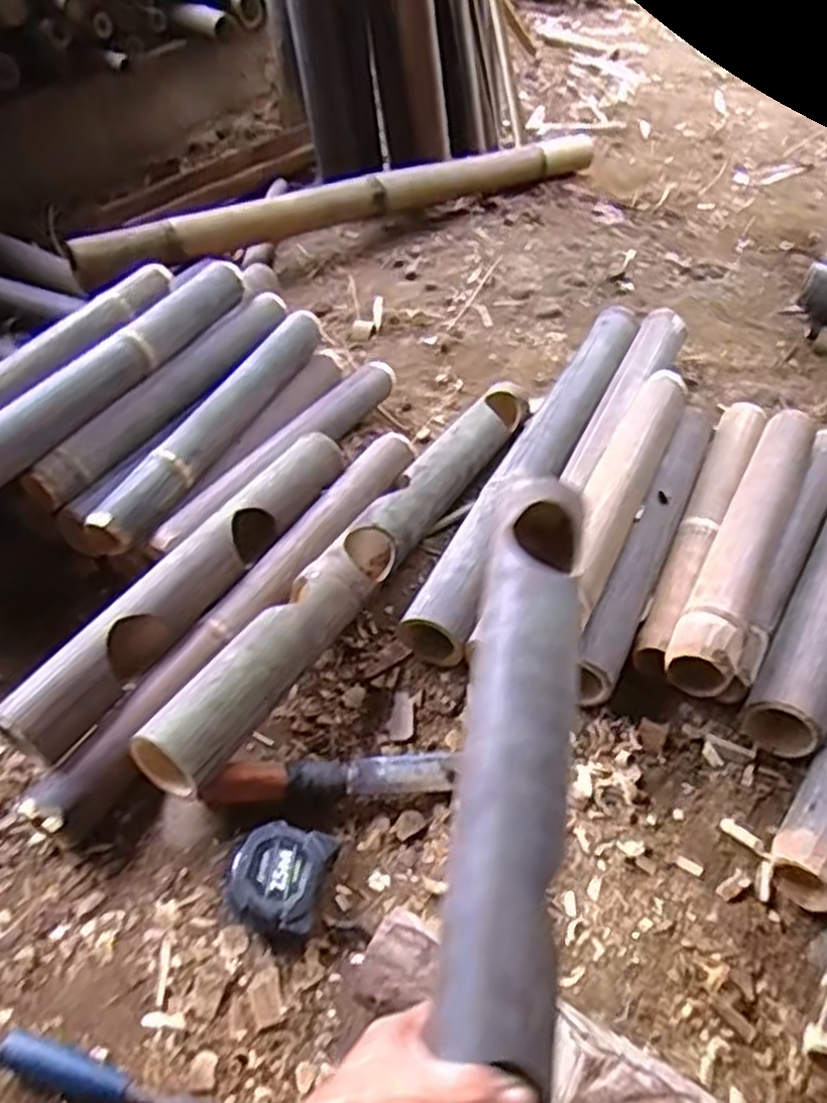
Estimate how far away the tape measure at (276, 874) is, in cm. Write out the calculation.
Edges: (294, 826), (259, 934)
Real span: about 9.7 cm
Span in pixels = sqrt((294 - 259)^2 + (934 - 826)^2) = 114 px
Focal length: about 760 px
Depth = focal length * real span / span in pixels = 760 * 9.7 / 114 = 64.7 cm
